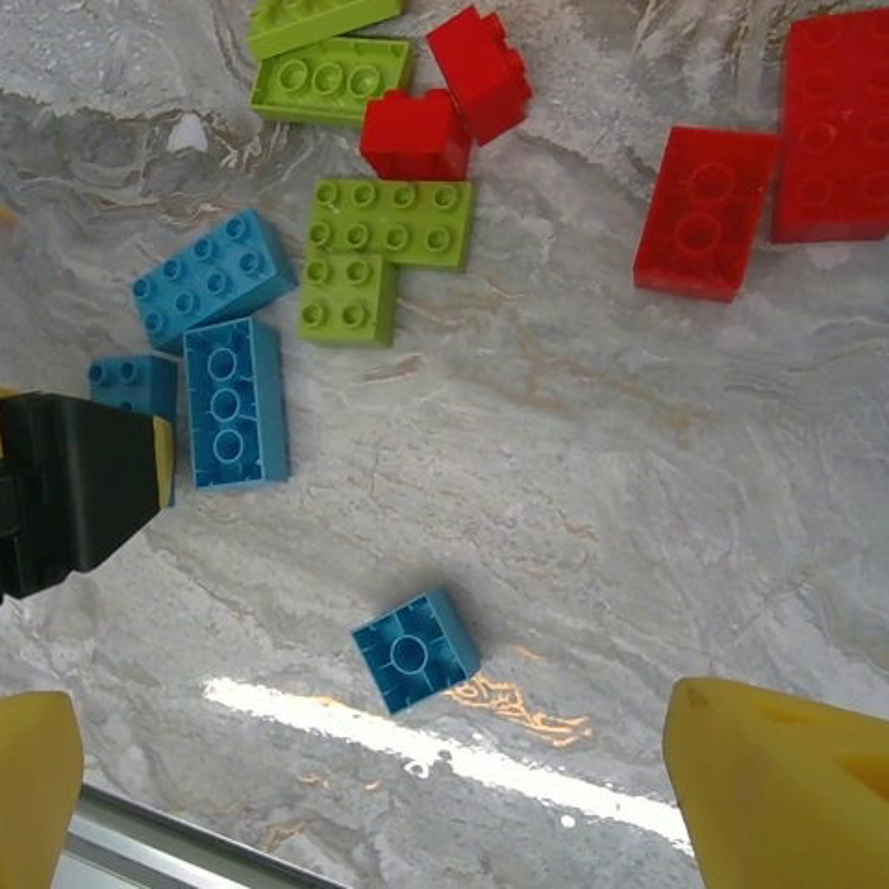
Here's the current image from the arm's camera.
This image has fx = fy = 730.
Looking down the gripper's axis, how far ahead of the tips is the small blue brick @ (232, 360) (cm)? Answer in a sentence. It's 20.6 centimetres.
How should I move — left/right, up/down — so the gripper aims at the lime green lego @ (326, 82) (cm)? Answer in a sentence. Shift it 1.5 centimetres left and 8.1 centimetres up.
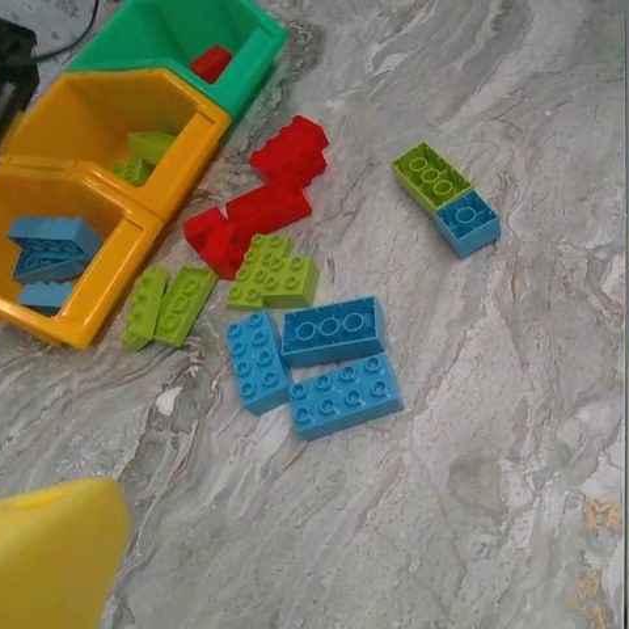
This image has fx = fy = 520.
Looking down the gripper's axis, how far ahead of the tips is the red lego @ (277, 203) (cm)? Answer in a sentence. It's 33.0 centimetres.
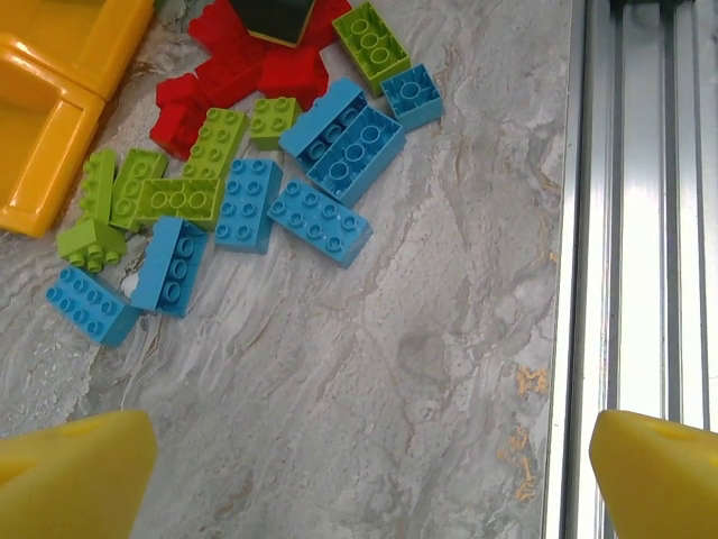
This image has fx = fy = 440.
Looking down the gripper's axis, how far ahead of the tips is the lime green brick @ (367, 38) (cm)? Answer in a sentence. It's 28.5 centimetres.
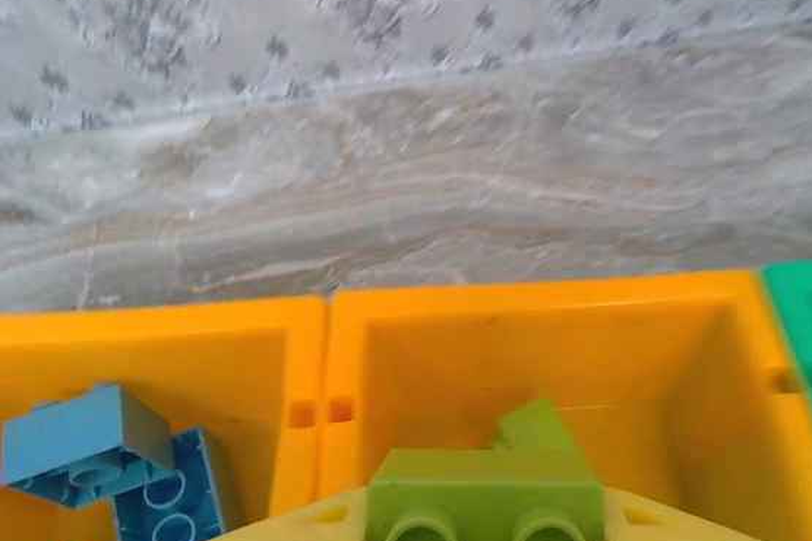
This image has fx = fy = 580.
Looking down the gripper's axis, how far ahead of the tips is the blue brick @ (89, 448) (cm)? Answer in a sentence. It's 5.4 centimetres.
